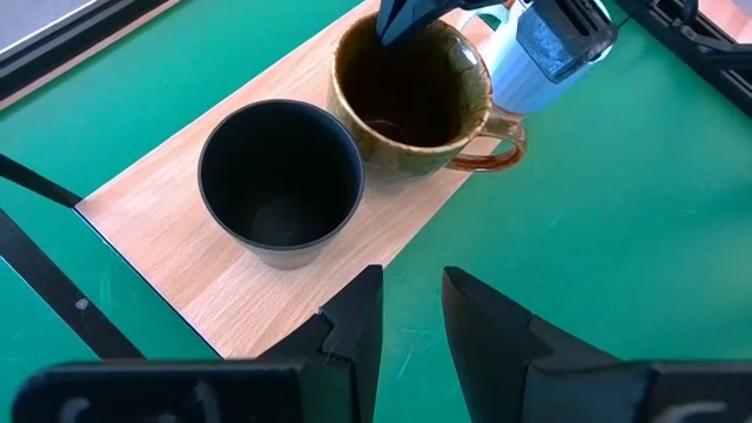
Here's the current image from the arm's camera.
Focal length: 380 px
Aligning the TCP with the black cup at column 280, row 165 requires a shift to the left.
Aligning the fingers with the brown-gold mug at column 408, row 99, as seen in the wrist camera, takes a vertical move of 39 millimetres up.
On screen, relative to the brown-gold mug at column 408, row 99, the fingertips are lower.
